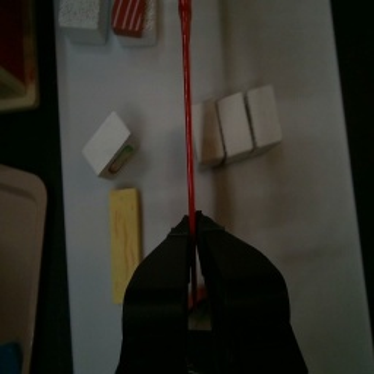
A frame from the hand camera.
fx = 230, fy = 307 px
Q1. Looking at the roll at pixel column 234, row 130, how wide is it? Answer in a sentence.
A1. The roll at pixel column 234, row 130 is approximately 0.02 m in width.

